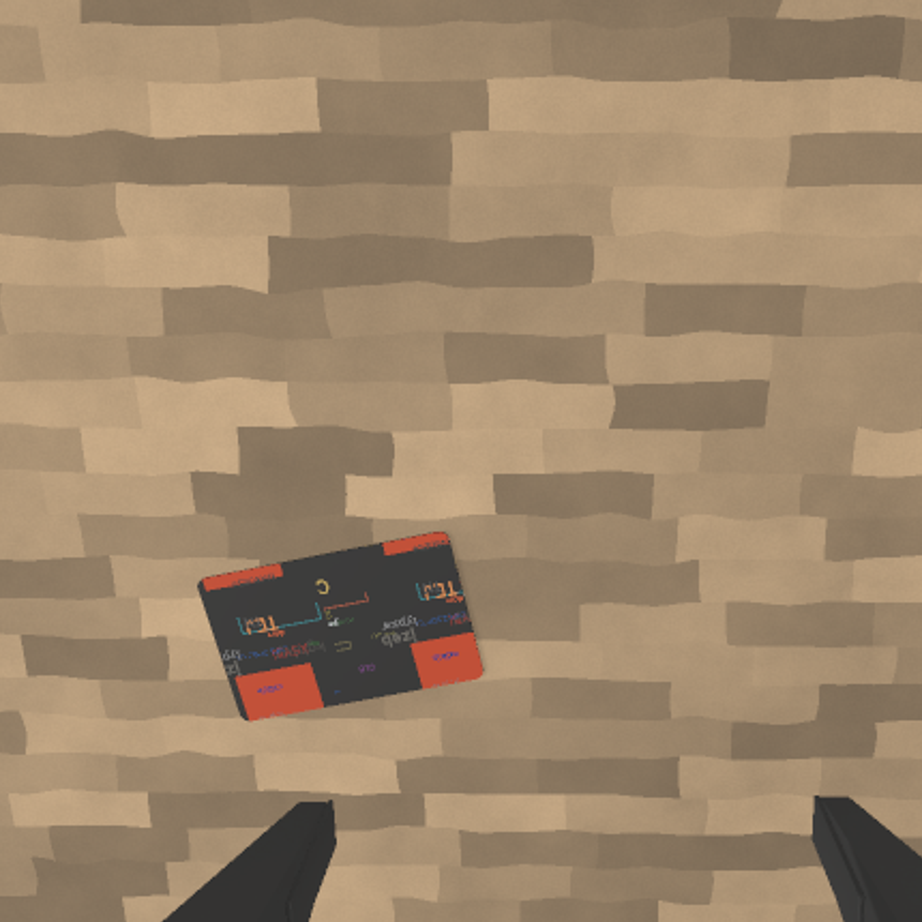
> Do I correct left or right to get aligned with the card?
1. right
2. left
2. left
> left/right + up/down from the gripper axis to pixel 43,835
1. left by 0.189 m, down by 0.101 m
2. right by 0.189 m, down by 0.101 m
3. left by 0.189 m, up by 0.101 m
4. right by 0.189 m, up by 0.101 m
1. left by 0.189 m, down by 0.101 m
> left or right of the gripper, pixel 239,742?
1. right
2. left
2. left
